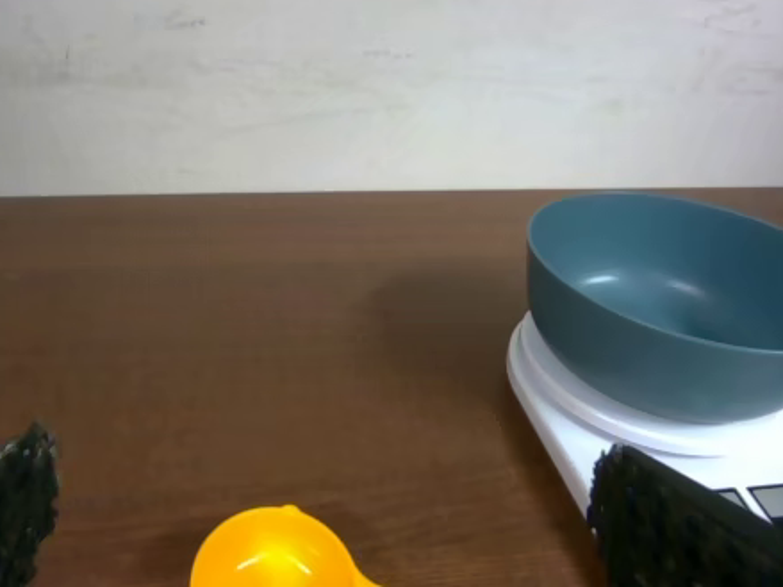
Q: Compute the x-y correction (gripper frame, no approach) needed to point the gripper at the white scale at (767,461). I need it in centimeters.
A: 22.2 right; 14.6 down
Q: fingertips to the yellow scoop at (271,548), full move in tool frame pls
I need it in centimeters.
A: 2.6 left; 14.0 down; 9.5 forward
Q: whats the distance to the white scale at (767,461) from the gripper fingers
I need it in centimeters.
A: 30.4
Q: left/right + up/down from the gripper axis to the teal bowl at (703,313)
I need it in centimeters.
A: 23.5 right; 11.5 down
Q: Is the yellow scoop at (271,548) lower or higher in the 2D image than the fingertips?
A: Lower.
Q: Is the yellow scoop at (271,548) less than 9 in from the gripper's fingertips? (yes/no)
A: Yes.
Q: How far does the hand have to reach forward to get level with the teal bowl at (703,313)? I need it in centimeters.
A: 24.6
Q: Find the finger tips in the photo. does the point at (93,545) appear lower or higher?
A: Lower.
